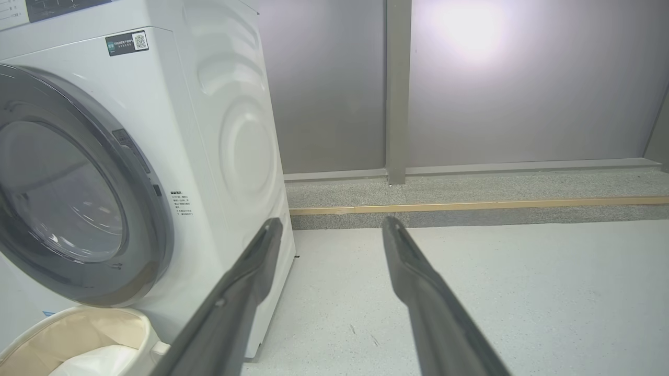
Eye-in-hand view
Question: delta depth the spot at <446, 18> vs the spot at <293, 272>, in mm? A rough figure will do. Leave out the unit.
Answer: 150

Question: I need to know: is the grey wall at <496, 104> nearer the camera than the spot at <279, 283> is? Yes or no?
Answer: no

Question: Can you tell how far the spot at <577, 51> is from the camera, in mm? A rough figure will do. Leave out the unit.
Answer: 1078

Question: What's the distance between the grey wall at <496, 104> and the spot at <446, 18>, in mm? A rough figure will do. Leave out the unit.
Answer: 453

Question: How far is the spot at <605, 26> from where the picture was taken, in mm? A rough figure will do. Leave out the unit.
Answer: 1028

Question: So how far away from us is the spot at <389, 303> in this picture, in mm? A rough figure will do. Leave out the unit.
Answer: 775

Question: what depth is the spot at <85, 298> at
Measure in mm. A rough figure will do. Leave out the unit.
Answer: 532

